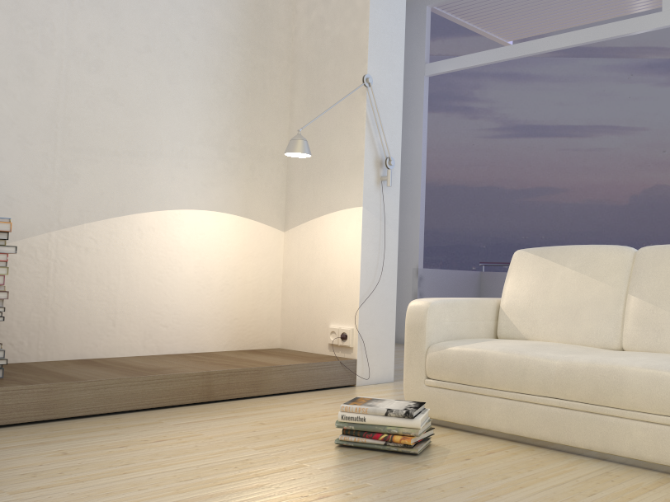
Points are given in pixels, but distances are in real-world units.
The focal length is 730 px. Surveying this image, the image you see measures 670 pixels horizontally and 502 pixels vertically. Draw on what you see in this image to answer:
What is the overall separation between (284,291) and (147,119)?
57.3 inches

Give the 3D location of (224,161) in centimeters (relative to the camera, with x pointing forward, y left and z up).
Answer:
(458, 70, 57)

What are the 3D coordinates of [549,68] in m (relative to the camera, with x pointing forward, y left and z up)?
(10.70, -3.15, 2.69)

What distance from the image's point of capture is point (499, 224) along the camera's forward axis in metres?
10.7

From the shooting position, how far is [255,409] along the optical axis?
355 cm

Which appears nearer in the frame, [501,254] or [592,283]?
[592,283]

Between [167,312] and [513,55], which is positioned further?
[513,55]

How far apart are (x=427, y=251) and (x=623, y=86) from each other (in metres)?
3.73

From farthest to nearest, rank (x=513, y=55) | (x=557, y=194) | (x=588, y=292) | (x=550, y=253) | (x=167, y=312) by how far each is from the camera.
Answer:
(x=557, y=194), (x=513, y=55), (x=167, y=312), (x=550, y=253), (x=588, y=292)

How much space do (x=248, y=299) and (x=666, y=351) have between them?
8.33ft

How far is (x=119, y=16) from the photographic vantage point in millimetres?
4065

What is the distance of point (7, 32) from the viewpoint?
3631mm

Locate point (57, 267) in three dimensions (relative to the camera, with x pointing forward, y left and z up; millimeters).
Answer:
(3823, 1450, -86)

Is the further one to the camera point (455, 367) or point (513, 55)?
point (513, 55)

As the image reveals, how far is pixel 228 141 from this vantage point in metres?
4.61

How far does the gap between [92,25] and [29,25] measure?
0.35 meters

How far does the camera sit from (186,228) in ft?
14.4

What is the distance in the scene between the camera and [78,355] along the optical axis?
391cm

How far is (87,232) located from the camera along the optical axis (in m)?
3.94

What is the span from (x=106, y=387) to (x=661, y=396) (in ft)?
7.44

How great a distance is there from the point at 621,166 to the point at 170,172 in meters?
8.13

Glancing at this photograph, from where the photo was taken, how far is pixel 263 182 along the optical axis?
15.8 ft

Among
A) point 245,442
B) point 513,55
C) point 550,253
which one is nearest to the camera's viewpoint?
point 245,442
